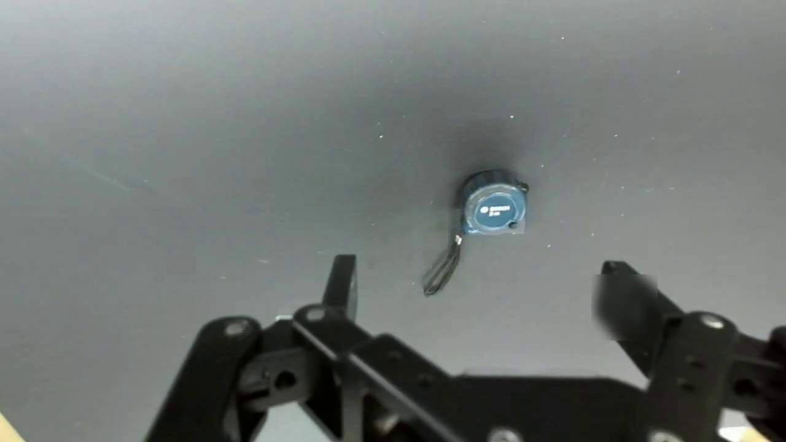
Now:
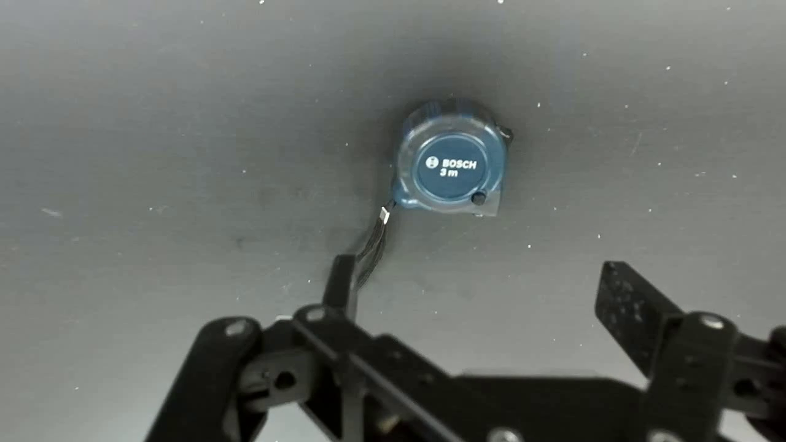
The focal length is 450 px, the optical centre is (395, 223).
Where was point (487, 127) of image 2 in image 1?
[513, 187]
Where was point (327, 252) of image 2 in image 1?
[424, 265]
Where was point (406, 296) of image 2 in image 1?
[475, 287]
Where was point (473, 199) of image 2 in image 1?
[510, 226]
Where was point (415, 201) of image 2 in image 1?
[476, 231]
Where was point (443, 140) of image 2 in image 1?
[489, 197]
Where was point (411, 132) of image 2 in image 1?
[471, 196]
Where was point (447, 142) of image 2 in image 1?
[492, 198]
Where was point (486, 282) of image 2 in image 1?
[525, 272]
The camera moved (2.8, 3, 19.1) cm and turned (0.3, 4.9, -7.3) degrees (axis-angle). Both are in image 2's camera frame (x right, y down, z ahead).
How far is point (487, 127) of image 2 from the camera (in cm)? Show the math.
Same point in image 1: (513, 187)
Lens distortion: small
Corrected for the turn = (513, 187) rotated by (-0.3, -4.9, 7.3) degrees = (476, 203)
Shift in y = 203 - 127 = 76 px
Pixels from centre = 203 - 223 = -20 px
Depth = (focal length * move down - pixels from centre * move ahead) / shift = (450 * 3 - (-20) * 19.1) / 76 = (1350 - (-382)) / 76 = 1732 / 76 = 22.8 cm
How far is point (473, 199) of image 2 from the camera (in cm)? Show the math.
Same point in image 1: (510, 226)
Lens distortion: small
Corrected for the turn = (510, 226) rotated by (-0.3, -4.9, 7.3) degrees = (468, 240)
Shift in y = 240 - 199 = 41 px
Pixels from centre = 240 - 223 = 17 px
Depth = (focal length * move down - pixels from centre * move ahead) / shift = (450 * 3 - 17 * 19.1) / 41 = (1350 - 324.7) / 41 = 1025.3 / 41 = 25.0 cm
